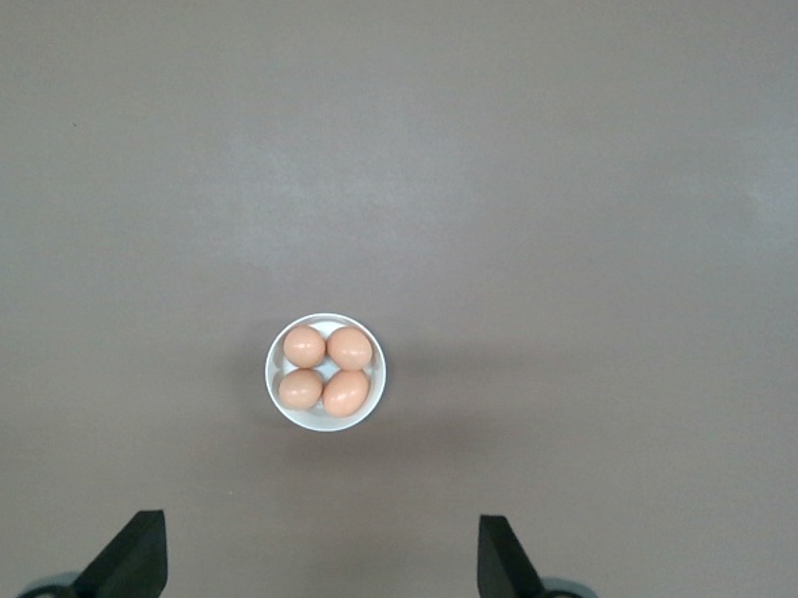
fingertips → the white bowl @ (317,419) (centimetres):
38
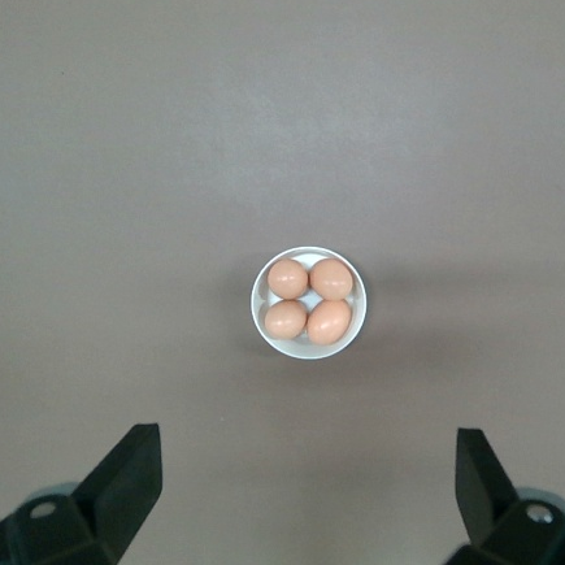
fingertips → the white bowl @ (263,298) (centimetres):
39
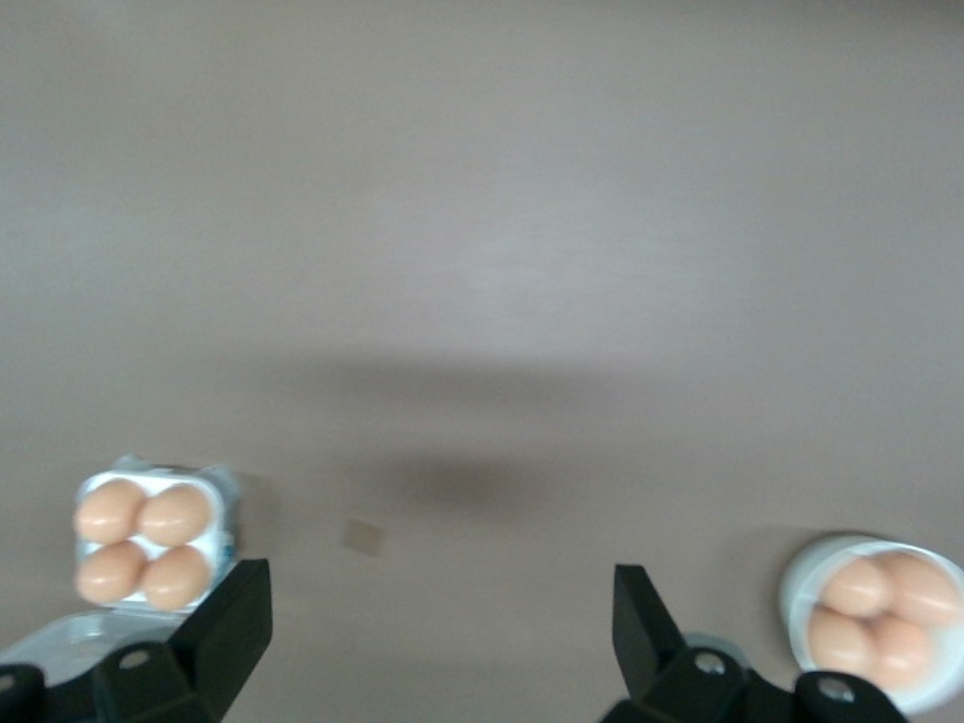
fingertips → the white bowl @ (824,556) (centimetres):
36
